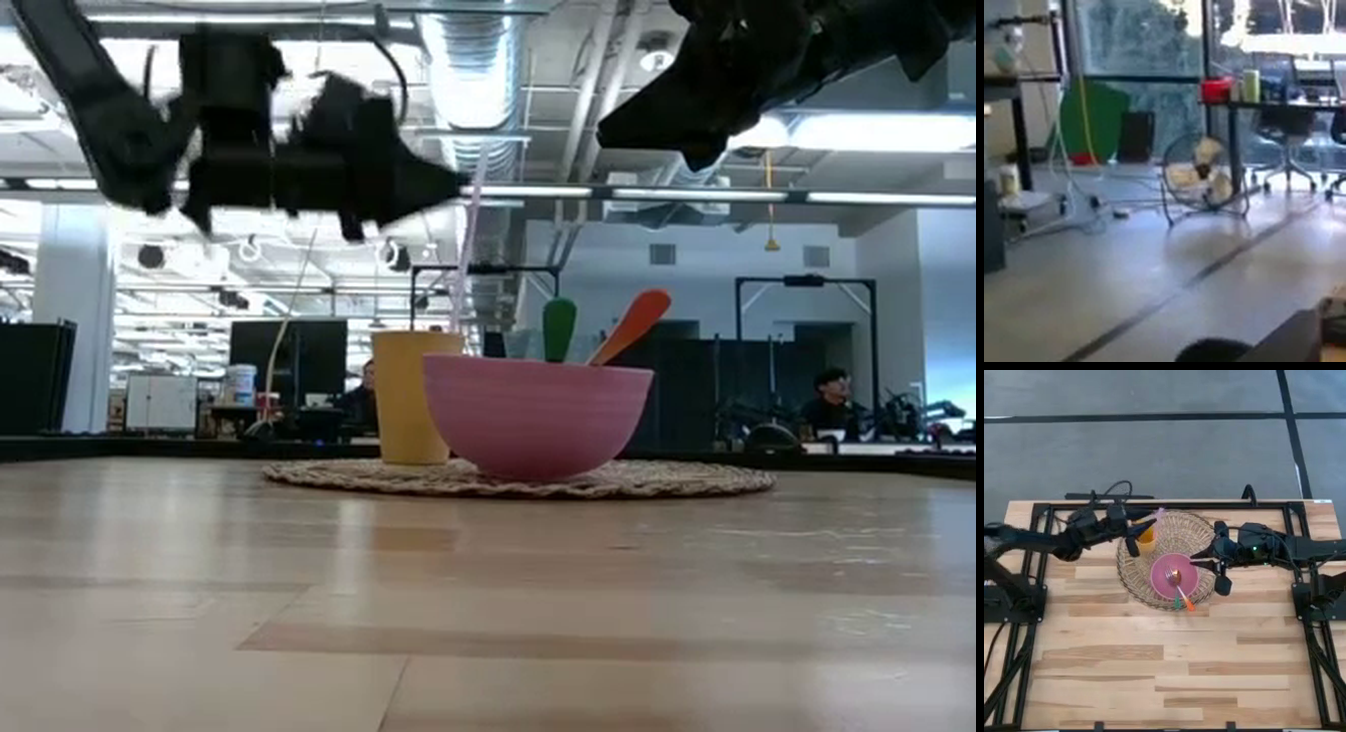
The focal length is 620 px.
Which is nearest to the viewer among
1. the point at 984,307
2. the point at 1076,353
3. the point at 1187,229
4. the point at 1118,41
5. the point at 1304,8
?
the point at 1076,353

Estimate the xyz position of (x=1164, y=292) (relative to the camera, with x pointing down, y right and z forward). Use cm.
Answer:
(55.4, 0.1, 315.2)

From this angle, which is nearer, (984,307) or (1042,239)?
(984,307)

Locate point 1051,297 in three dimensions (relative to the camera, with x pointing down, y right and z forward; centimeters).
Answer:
(57.9, -53.2, 324.0)

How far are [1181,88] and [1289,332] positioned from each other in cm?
521.0

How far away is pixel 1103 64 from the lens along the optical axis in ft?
18.23

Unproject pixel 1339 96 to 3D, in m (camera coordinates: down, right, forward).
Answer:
(-0.618, 1.230, 4.334)

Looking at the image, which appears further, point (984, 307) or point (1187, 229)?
point (1187, 229)

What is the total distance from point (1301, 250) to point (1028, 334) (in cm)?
157.1

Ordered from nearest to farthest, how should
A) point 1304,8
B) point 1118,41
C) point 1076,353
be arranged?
1. point 1076,353
2. point 1304,8
3. point 1118,41

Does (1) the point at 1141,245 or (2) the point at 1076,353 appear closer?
(2) the point at 1076,353

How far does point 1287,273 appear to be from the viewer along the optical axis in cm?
324.9

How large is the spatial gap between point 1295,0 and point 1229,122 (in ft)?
3.44

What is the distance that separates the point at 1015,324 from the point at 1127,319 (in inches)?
18.85

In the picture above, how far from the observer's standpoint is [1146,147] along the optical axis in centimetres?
529.5

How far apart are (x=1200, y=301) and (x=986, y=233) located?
128.5 centimetres

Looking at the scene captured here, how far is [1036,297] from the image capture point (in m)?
3.26

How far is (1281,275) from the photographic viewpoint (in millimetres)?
3226

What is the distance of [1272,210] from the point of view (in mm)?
4526

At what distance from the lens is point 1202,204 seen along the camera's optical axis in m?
4.58

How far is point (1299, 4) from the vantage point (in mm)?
4671

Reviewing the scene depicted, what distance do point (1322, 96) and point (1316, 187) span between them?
27.28 inches

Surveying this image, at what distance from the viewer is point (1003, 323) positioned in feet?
9.76
